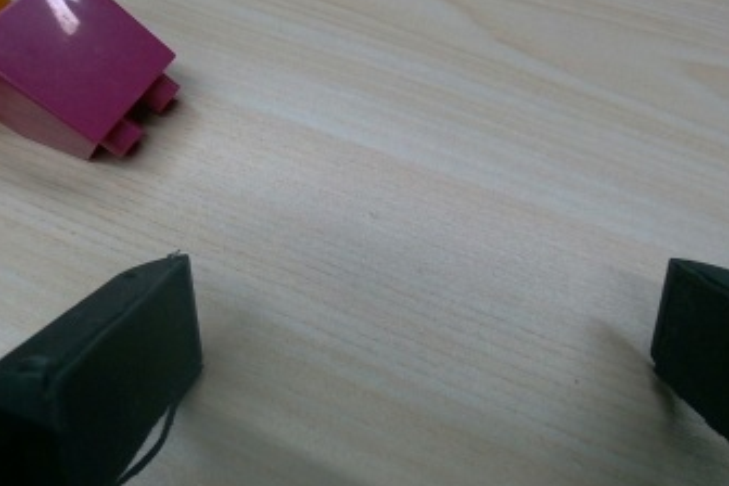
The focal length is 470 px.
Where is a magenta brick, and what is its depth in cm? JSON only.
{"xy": [64, 66], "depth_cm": 10.3}
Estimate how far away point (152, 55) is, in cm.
11.5
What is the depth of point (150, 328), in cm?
6.8
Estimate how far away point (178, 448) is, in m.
0.090
